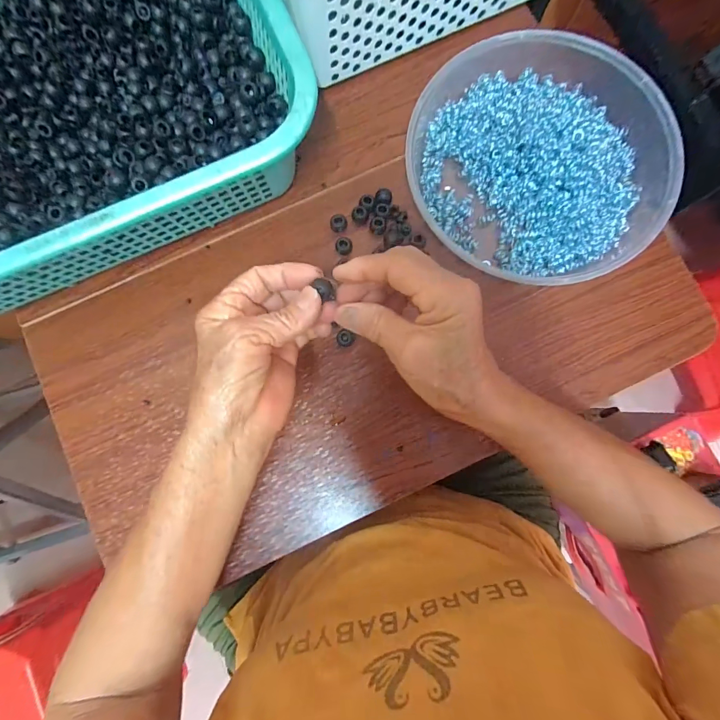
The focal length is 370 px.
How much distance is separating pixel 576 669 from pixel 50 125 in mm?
561

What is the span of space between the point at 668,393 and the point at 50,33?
3.885 ft

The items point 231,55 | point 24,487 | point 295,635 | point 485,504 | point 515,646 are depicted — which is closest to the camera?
point 515,646

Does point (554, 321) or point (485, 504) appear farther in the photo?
point (485, 504)

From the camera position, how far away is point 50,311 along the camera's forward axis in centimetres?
33.5

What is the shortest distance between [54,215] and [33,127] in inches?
5.17

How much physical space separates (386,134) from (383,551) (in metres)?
0.390

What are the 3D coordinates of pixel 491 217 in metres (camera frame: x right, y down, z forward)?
(0.121, -0.131, 0.337)

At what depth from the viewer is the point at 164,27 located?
33.3 centimetres

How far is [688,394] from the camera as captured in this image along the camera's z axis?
31.55 inches

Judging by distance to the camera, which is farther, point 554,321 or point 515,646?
point 554,321

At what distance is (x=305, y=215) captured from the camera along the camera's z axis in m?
0.350

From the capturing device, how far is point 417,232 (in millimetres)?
337

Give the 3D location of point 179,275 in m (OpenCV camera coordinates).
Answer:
(-0.166, -0.078, 0.337)

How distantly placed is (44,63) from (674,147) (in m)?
0.543

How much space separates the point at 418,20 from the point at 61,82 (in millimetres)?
325

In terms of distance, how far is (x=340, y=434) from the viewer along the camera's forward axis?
1.073 ft

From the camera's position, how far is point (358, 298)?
0.817ft

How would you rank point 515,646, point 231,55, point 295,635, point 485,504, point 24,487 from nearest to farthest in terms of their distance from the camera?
point 515,646
point 295,635
point 231,55
point 485,504
point 24,487

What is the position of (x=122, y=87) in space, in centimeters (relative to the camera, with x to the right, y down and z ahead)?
(-21.2, -24.3, 32.6)

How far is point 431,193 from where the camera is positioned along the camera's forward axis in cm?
33.7

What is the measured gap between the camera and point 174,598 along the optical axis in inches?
8.85

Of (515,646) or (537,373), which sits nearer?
(515,646)
